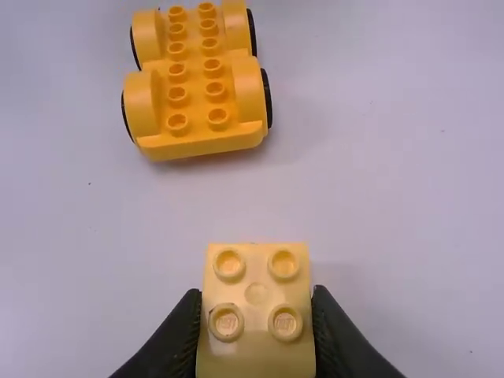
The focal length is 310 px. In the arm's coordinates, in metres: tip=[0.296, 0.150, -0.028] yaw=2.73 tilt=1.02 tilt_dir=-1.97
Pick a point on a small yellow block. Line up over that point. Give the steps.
Small yellow block: pixel (256, 350)
Where the gripper would land: (255, 305)
Gap right in the picture ≈ 0.000 m
Gap up in the picture ≈ -0.013 m
Picture right, in the arm's axes = (cos(yaw), sin(yaw)) = (cos(2.73), sin(2.73)) = (-0.916, 0.400)
Picture up, in the arm's axes = (-sin(yaw), cos(yaw)) = (-0.400, -0.916)
Move = gap right × picture right + gap up × picture up = 0.000 × (-0.916, 0.400) + (-0.013) × (-0.400, -0.916) = (0.005, 0.012) m
Target = tip + move = (0.296, 0.150) + (0.005, 0.012) = (0.301, 0.162) m
Distance to move = √(0.005² + 0.012²) = 0.013 m
Already lined up (within 0.02 m)? 0.013 < 0.02, so yes
